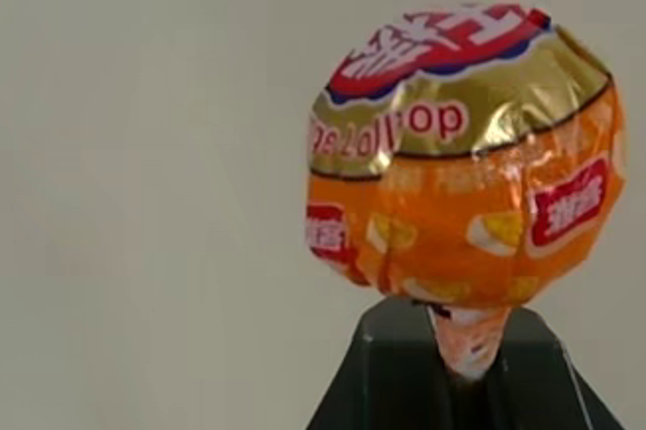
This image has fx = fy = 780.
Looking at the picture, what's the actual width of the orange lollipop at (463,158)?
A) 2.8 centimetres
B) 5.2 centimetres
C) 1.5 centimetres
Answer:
A
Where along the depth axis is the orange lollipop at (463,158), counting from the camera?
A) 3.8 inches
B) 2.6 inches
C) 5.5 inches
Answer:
B
